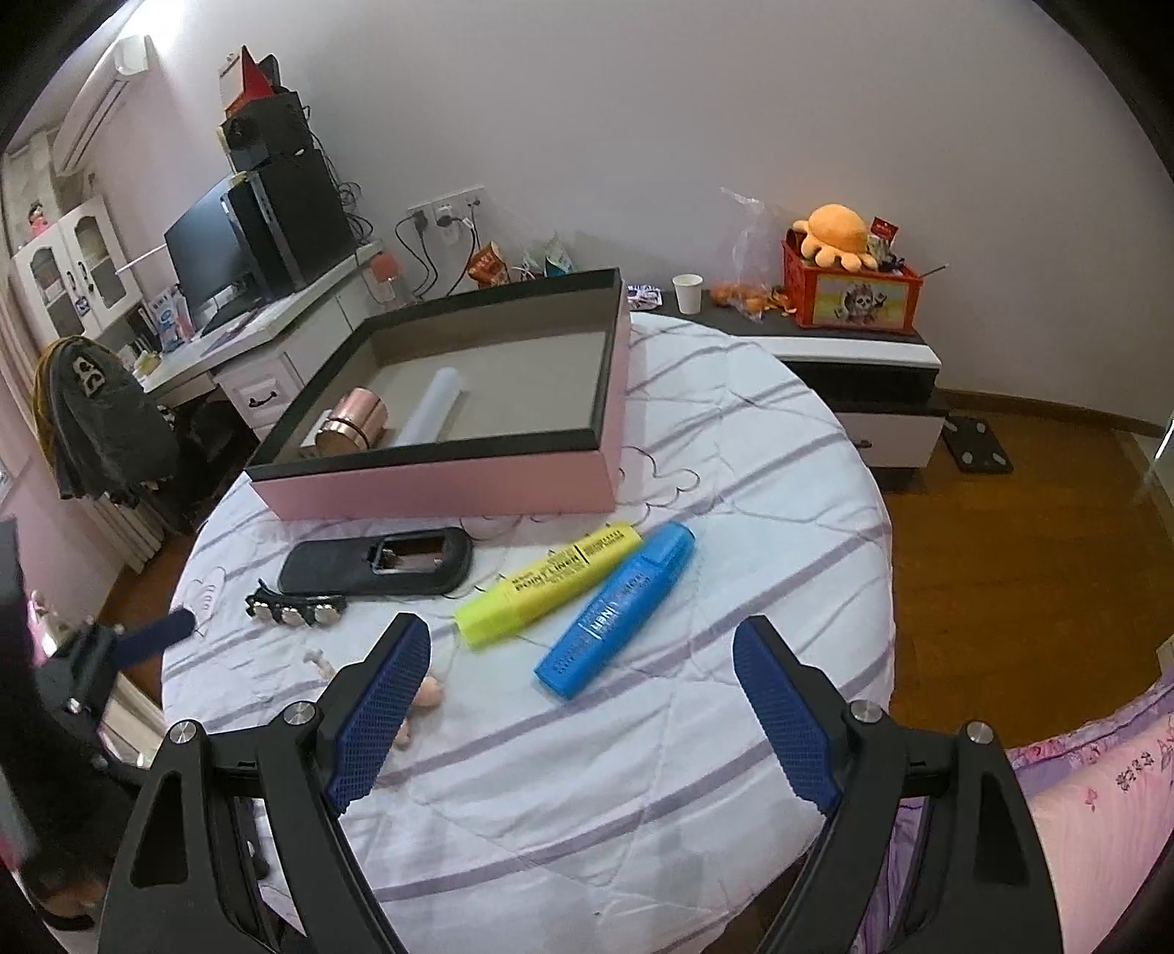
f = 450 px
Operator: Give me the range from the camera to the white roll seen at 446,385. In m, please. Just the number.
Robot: 0.349
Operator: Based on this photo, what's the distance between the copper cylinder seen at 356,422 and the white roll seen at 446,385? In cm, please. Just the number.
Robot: 7.9
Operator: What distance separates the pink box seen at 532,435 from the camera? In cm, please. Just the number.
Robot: 22.8
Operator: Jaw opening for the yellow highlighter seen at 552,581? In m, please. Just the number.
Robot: 0.025
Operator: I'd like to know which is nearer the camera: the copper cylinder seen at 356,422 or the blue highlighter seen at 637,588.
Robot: blue highlighter
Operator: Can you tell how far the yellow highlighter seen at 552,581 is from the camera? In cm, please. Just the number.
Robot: 22.0
